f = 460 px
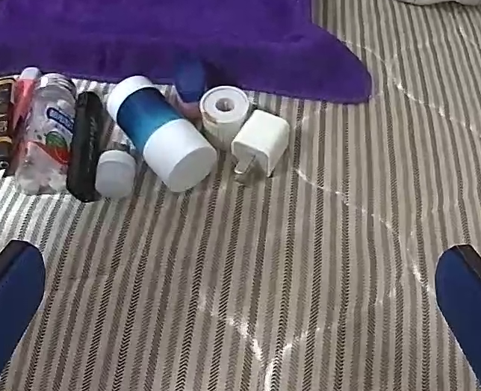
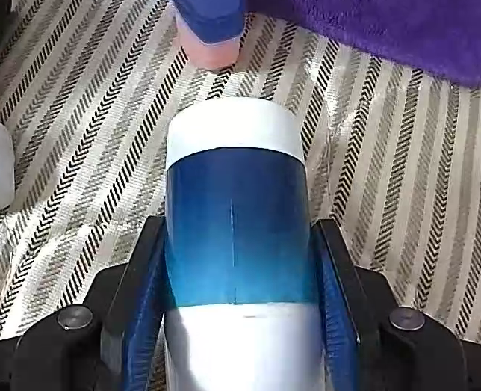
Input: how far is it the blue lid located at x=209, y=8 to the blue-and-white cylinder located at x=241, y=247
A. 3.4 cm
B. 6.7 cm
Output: B. 6.7 cm
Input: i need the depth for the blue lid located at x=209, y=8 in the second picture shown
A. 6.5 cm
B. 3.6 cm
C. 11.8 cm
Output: C. 11.8 cm
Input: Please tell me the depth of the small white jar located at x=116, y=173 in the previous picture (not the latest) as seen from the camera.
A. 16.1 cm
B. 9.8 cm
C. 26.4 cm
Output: C. 26.4 cm
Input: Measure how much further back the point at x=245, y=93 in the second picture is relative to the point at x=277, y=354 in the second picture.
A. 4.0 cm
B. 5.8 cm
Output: B. 5.8 cm
